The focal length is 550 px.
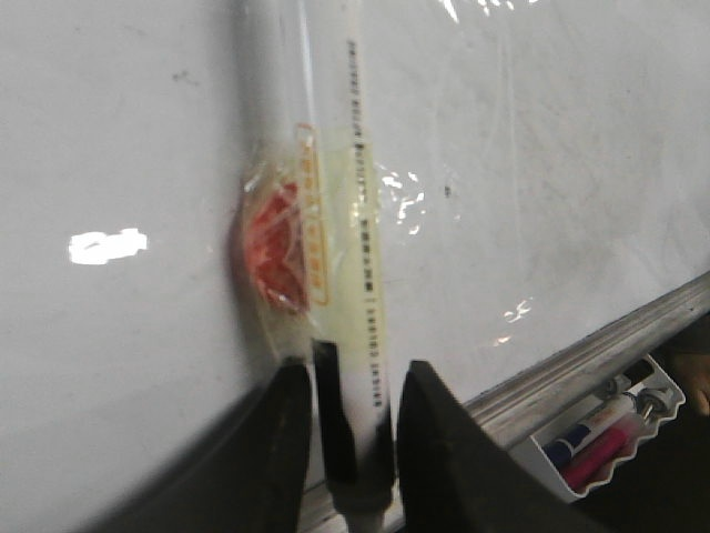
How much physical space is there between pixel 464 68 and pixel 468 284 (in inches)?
2.59

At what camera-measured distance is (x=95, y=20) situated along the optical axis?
0.098 metres

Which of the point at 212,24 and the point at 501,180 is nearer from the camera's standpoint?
the point at 212,24

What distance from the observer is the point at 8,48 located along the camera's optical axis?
0.296 ft

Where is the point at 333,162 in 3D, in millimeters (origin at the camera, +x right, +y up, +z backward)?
(-4, 16, -104)

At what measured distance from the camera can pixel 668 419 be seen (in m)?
0.482

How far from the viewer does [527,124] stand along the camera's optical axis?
7.44 inches

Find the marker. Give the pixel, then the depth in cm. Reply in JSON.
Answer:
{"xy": [361, 255], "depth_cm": 10.5}

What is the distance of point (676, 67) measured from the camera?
27.4 cm

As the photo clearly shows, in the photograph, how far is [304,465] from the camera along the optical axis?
113mm

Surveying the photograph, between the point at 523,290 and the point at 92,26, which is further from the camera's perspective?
the point at 523,290

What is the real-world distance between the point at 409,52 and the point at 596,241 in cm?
12.5

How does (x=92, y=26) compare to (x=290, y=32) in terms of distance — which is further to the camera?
(x=290, y=32)

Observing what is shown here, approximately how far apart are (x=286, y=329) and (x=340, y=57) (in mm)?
59

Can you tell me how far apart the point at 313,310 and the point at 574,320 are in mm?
146

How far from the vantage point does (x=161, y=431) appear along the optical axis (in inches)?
4.31

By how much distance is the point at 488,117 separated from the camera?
174 mm

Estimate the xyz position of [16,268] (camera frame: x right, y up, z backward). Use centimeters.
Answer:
(-5.7, -0.4, -9.3)
